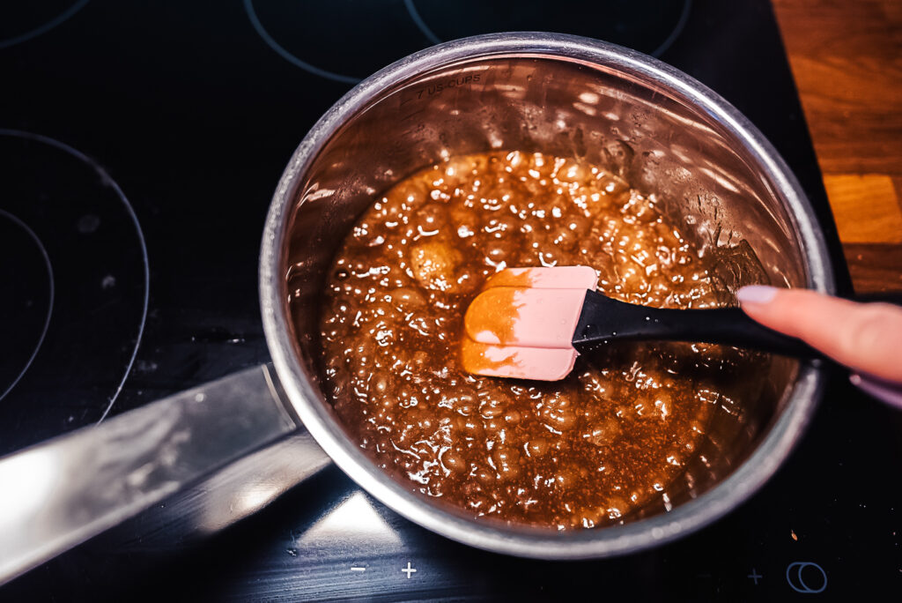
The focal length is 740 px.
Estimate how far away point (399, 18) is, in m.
0.33
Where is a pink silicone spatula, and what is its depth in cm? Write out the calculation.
Position in the image: (586, 323)
Opposite edges: (463, 321), (821, 355)
Span in the image = sqrt((821 - 463)^2 + (355 - 321)^2) = 360 px
True span ≈ 12.5 cm
Depth = focal length * true span / span in the image = 740 * 12.5 / 360 = 25.7 cm
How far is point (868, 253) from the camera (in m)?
0.31
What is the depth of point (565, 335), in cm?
25.3
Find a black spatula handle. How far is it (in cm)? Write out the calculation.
Position in the image: (677, 327)
Opposite edges: (580, 317), (827, 327)
Span in the image = sqrt((827 - 580)^2 + (327 - 317)^2) = 247 px
True span ≈ 7.9 cm
Depth = focal length * true span / span in the image = 740 * 7.9 / 247 = 23.7 cm
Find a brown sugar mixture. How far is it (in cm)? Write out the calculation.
Position in the image: (508, 419)
Opposite edges: (349, 234), (691, 455)
Span in the image = sqrt((691 - 349)^2 + (455 - 234)^2) = 407 px
True span ≈ 14.9 cm
Depth = focal length * true span / span in the image = 740 * 14.9 / 407 = 27.1 cm
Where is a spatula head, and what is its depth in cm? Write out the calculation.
Position in the image: (526, 323)
Opposite edges: (464, 369), (593, 270)
Span in the image = sqrt((593 - 464)^2 + (369 - 270)^2) = 163 px
True span ≈ 5.7 cm
Depth = focal length * true span / span in the image = 740 * 5.7 / 163 = 25.9 cm
